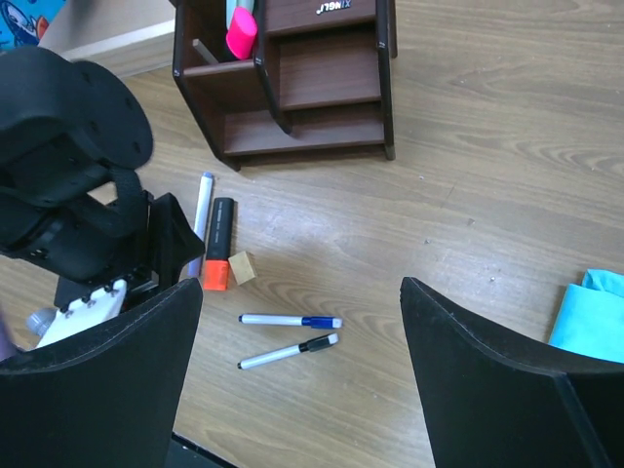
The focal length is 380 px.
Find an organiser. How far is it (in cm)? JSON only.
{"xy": [322, 97], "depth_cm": 34.5}
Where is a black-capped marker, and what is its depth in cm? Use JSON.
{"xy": [289, 352], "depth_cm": 39.2}
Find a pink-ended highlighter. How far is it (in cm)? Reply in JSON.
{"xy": [240, 34], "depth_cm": 30.5}
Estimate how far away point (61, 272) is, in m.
0.248
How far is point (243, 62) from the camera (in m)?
0.320
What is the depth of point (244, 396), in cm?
40.4
